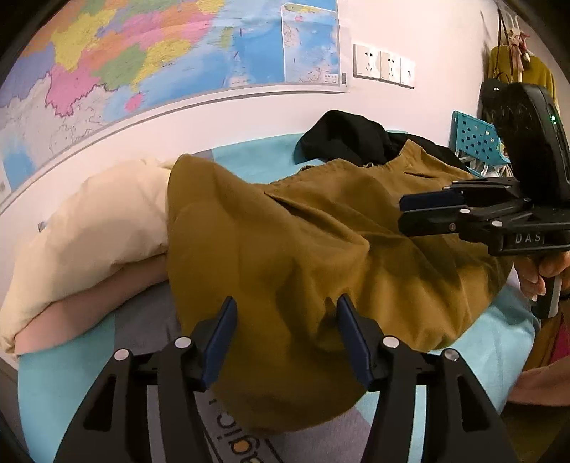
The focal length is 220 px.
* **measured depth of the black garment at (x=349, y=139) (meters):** 0.391
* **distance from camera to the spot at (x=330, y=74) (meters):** 0.371
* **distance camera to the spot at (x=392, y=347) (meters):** 0.069
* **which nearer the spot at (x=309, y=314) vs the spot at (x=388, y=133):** spot at (x=309, y=314)
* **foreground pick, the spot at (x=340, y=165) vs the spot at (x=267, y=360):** spot at (x=267, y=360)
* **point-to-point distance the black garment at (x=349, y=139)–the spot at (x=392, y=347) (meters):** 0.417
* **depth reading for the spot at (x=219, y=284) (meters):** 0.131
